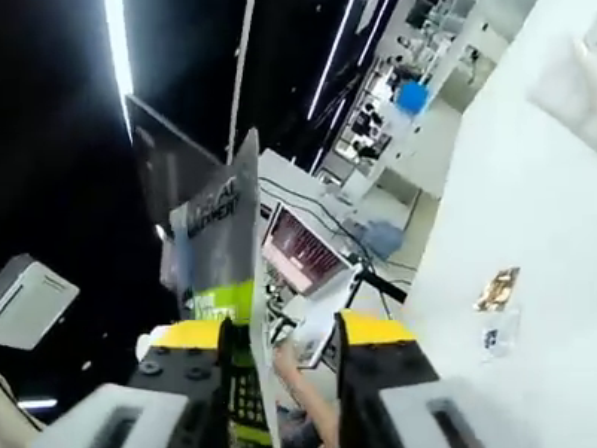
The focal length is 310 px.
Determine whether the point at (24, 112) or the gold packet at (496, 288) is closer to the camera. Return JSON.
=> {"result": "gold packet at (496, 288)"}
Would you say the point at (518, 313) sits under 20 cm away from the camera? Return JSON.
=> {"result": false}
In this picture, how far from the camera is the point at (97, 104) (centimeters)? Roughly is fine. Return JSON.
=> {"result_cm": 187}
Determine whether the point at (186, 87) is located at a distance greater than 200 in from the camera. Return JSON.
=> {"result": false}
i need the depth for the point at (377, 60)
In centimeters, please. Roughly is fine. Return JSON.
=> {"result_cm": 486}
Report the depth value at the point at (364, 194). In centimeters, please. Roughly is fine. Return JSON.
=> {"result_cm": 376}
